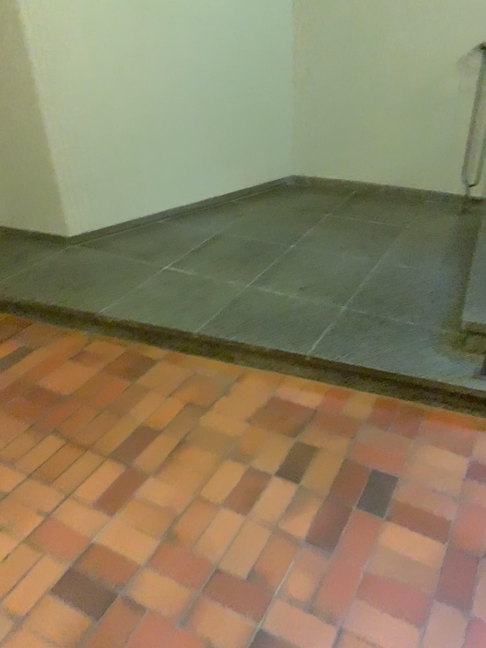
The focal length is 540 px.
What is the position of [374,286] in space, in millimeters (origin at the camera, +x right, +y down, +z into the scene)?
(701, -163, 2852)

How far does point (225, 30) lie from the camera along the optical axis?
140 inches

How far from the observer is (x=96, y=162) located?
3363 mm

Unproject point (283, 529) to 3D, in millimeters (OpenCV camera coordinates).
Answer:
(136, 695, 1768)

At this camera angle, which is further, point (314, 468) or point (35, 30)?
point (35, 30)

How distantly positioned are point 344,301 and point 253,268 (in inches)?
24.0

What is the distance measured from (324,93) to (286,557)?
131 inches

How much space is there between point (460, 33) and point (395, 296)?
1880mm

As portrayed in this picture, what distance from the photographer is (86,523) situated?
1821 mm

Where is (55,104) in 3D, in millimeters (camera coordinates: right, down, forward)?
(-1059, -1212, 3068)

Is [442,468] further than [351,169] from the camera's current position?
No

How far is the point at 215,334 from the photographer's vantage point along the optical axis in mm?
2529

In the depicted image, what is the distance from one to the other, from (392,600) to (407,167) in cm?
314

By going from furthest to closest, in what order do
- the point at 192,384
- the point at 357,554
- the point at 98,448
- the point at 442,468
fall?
the point at 192,384 → the point at 98,448 → the point at 442,468 → the point at 357,554

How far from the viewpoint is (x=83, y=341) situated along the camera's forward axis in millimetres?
2766

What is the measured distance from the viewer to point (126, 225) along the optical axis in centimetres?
367

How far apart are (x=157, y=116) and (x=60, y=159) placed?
70cm

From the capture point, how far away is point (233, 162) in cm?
403

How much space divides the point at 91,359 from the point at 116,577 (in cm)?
121

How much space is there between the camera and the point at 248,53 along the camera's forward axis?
3.74 m

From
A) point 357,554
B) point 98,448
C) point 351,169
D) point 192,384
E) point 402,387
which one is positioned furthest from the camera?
point 351,169

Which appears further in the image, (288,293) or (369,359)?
(288,293)

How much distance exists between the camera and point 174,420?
7.40 ft
